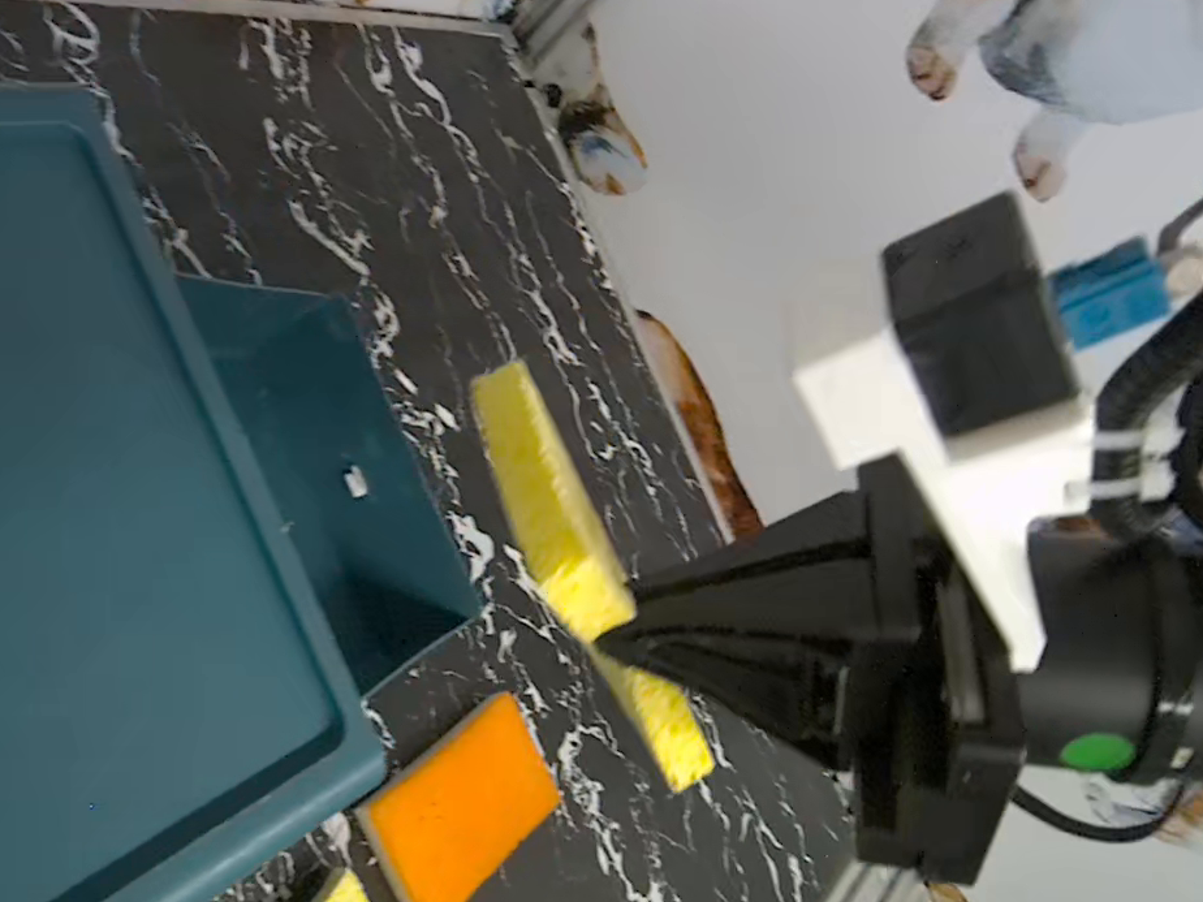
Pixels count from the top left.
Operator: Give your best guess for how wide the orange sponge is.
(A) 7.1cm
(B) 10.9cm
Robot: A
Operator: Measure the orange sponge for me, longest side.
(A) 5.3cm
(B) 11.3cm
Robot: B
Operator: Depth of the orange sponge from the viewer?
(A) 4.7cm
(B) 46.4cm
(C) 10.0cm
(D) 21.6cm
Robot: B
